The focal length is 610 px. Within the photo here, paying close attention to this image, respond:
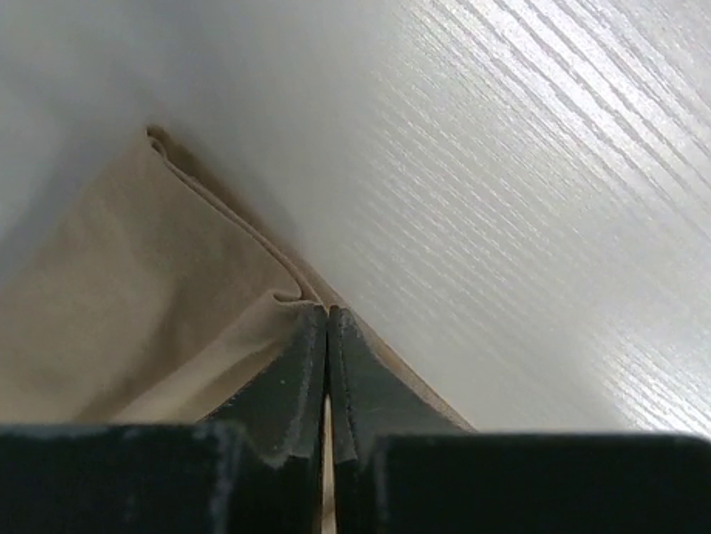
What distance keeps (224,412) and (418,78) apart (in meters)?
0.101

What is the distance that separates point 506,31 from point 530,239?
5.6cm

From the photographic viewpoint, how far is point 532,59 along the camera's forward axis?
0.489ft

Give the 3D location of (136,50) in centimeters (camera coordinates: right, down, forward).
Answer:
(-5.6, -5.5, 15.1)

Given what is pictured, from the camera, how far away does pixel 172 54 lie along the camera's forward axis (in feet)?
0.495

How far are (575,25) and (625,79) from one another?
19 mm

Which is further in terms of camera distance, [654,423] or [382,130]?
[654,423]

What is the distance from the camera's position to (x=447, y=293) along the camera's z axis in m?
0.179

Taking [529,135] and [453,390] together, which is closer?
[529,135]

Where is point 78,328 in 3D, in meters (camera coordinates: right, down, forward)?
(-0.084, 0.019, 0.179)

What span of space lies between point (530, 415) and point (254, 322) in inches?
3.74

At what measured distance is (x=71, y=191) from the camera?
0.168 metres

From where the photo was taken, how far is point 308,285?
172mm

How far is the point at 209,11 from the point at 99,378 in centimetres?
11.3

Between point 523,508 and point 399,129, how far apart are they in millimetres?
135

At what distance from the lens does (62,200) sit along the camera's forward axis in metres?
0.169

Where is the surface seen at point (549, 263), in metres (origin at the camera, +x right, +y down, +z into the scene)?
(0.055, -0.001, 0.174)

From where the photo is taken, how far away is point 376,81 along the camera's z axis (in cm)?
15.3

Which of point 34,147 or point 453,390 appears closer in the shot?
point 34,147

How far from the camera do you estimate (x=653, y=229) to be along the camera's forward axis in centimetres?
16.9

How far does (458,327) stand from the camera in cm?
18.4
